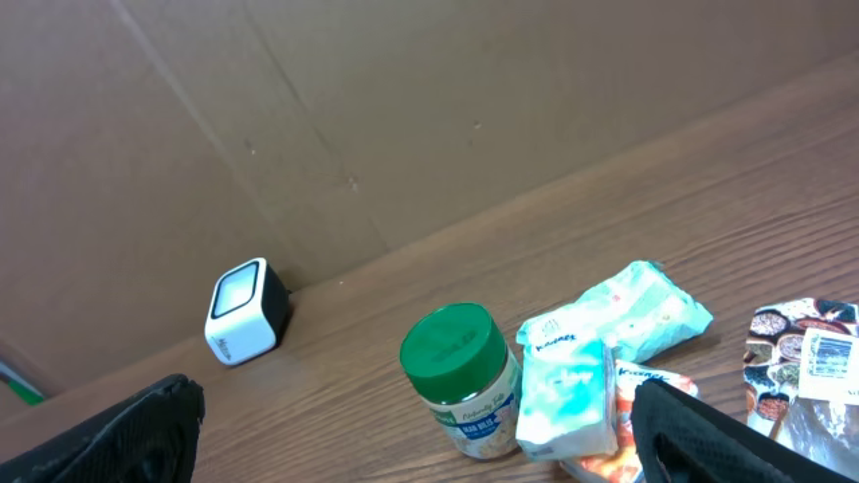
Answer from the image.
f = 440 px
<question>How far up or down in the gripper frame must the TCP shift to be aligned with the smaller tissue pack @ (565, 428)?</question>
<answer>11.2 cm down</answer>
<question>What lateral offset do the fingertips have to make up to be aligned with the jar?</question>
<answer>1.8 cm right</answer>
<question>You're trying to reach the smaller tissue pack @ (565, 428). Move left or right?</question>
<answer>Right</answer>
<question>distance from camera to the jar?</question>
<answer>25.4 cm</answer>
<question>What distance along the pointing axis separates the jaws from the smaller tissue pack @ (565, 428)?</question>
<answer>9.3 cm</answer>
